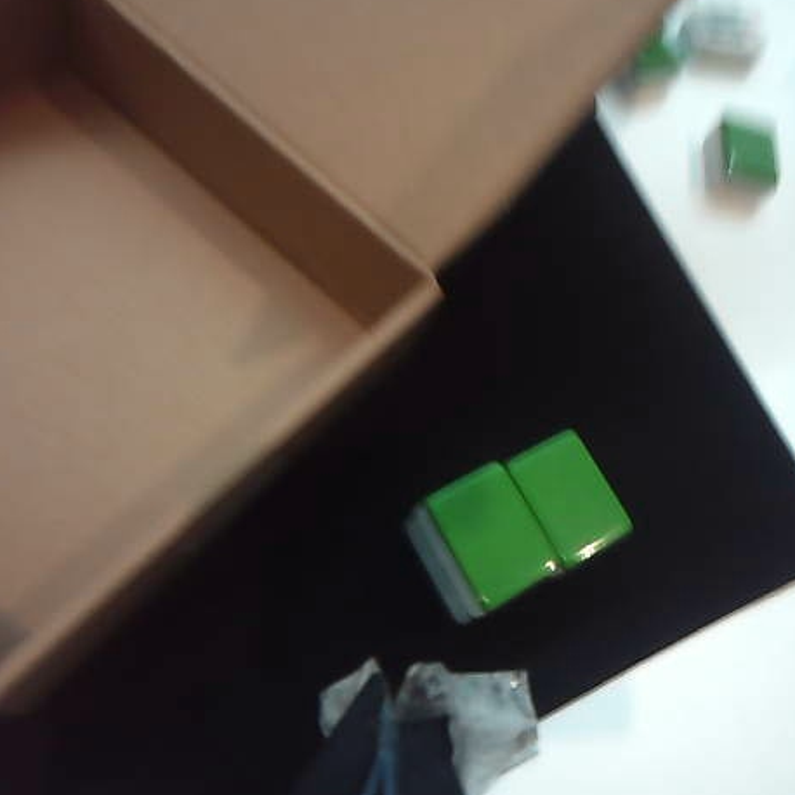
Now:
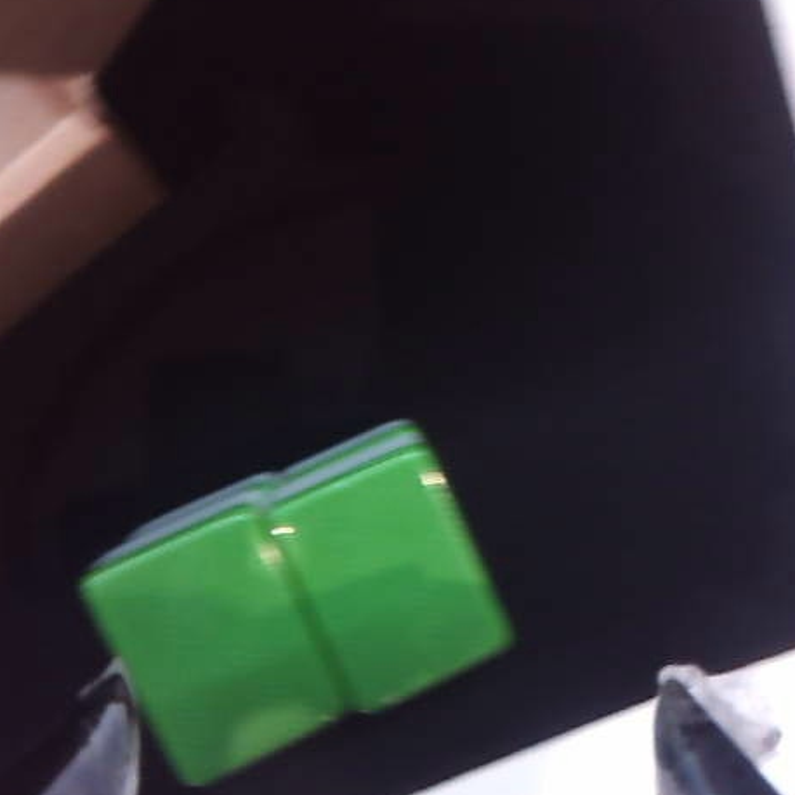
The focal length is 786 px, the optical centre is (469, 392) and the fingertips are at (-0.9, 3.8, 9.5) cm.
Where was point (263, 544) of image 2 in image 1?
[509, 481]
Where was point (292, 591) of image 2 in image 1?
[524, 503]
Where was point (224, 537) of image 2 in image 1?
[491, 479]
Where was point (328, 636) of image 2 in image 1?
[545, 523]
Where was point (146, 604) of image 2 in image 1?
[458, 509]
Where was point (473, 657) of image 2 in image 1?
[616, 532]
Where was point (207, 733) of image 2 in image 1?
[492, 570]
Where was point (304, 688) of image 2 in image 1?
[538, 549]
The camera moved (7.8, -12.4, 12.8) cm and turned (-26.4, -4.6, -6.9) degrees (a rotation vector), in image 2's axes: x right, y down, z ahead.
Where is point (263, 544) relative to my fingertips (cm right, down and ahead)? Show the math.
In image 1: (509, 481)
Lens distortion: small
Without the rotation = (509, 481) rotated by (26.4, 4.6, 6.9) degrees = (589, 116)
Disparity in y = 116 - 544 = -428 px
Pixels from centre = 116 - 392 = -276 px
Depth = (focal length · move down - pixels from centre · move ahead) / disparity = (786 · (-12.4) - (-276) · 12.8) / (-428) = (-9746.4 - (-3532.8)) / (-428) = -6213.6 / (-428) = 14.5 cm
Right of the camera = (x - centre x) · depth / focal length = (263 - 469) · 14.5 / 786 = -3.8 cm
Down from the camera = (y - centre y) · depth / focal length = (544 - 392) · 14.5 / 786 = 2.8 cm
Offset = (right, down, depth) - fingertips = (-3.8, 2.8, 14.5) - (-0.9, 3.8, 9.5) = (-2.9, -1.0, 5.0) cm
Would closing now pinch that exact spot? no
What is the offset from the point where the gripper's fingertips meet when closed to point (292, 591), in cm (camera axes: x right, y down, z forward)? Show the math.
In image 1: (524, 503)
Lens distortion: small
Without the rotation = (524, 503) rotated by (26.4, 4.6, 6.9) degrees = (601, 142)
Disparity in y = 142 - 591 = -449 px
Pixels from centre = 142 - 392 = -250 px
Depth = (focal length · move down - pixels from centre · move ahead) / disparity = (786 · (-12.4) - (-250) · 12.8) / (-449) = (-9746.4 - (-3200)) / (-449) = -6546.4 / (-449) = 14.6 cm
Right of the camera = (x - centre x) · depth / focal length = (292 - 469) · 14.6 / 786 = -3.3 cm
Down from the camera = (y - centre y) · depth / focal length = (591 - 392) · 14.6 / 786 = 3.7 cm
Offset = (right, down, depth) - fingertips = (-3.3, 3.7, 14.6) - (-0.9, 3.8, 9.5) = (-2.4, -0.1, 5.1) cm
Would closing now pinch that exact spot? no
